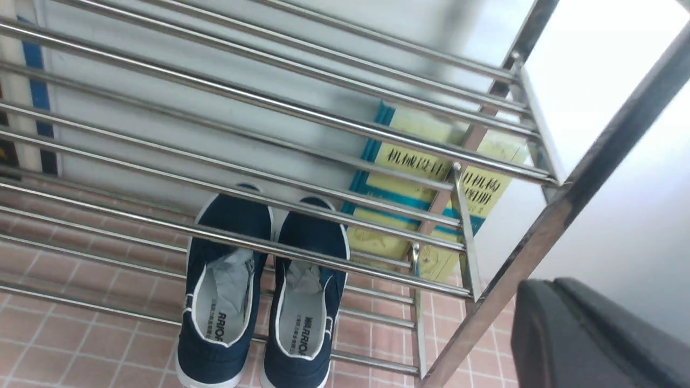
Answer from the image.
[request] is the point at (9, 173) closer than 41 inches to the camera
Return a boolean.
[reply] true
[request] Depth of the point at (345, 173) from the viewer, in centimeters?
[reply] approx. 66 centimeters
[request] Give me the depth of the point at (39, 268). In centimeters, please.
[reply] approx. 59 centimeters
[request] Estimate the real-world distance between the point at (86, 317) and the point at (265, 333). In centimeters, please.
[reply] approx. 21 centimeters
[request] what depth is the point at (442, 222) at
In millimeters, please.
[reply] approx. 548 millimeters
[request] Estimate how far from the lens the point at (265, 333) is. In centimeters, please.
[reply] approx. 61 centimeters
